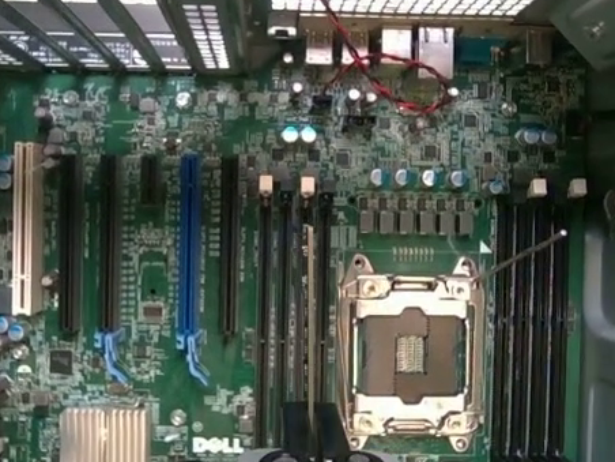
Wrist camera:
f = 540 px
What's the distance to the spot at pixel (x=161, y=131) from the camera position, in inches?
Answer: 10.8 inches.
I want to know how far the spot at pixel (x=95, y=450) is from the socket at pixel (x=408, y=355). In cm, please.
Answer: 17.0 centimetres.
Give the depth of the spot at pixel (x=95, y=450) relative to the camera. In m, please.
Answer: 0.271 metres.
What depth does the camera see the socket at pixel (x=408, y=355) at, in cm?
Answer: 28.7 centimetres.
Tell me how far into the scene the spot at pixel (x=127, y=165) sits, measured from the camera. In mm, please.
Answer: 272 millimetres.
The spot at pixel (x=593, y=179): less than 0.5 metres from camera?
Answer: Yes.
